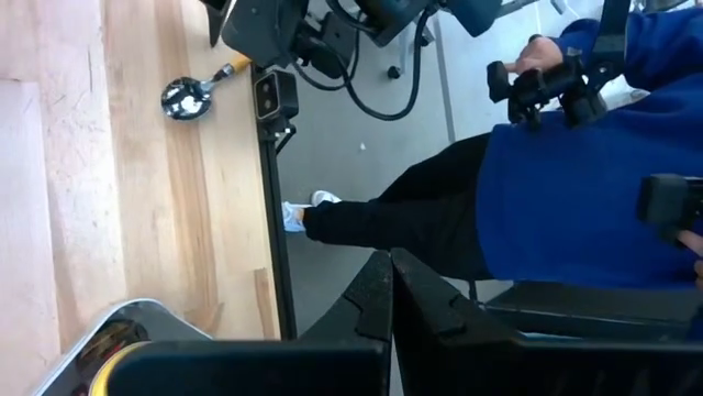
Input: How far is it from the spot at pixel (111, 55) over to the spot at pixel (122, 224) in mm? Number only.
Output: 154
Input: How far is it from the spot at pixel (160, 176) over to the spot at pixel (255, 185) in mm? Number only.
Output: 96
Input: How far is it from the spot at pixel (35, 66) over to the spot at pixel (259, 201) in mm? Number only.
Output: 218
